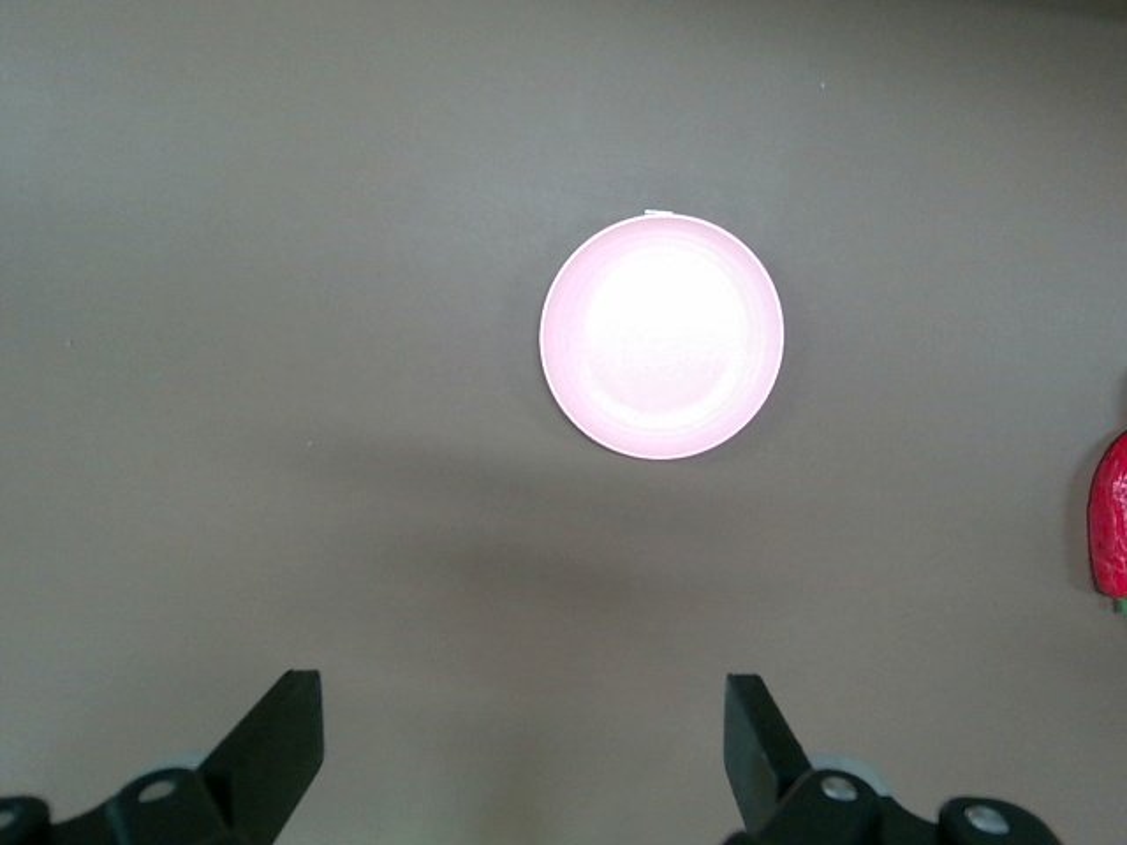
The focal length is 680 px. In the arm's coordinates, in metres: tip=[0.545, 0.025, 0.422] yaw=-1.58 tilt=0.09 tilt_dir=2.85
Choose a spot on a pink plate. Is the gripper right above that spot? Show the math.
Pink plate: at (662, 315)
Spot straight below the gripper: (569, 418)
Gap right in the picture ≈ 0.078 m
Gap up in the picture ≈ 0.083 m
Picture right, in the arm's axes = (cos(yaw), sin(yaw)) = (cos(-1.58), sin(-1.58)) = (-0.009, -1.000)
Picture up, in the arm's axes = (-sin(yaw), cos(yaw)) = (1.000, -0.009)
Move = gap right · picture right + gap up · picture up = 0.078 · (-0.009, -1.000) + 0.083 · (1.000, -0.009) = (0.082, -0.079) m
New position = tip + move = (0.545, 0.025) + (0.082, -0.079) = (0.627, -0.054) m
Distance to move = √(0.082² + (-0.079)²) = 0.114 m
Lined up (within 0.02 m)? 0.114 ≥ 0.02, so no
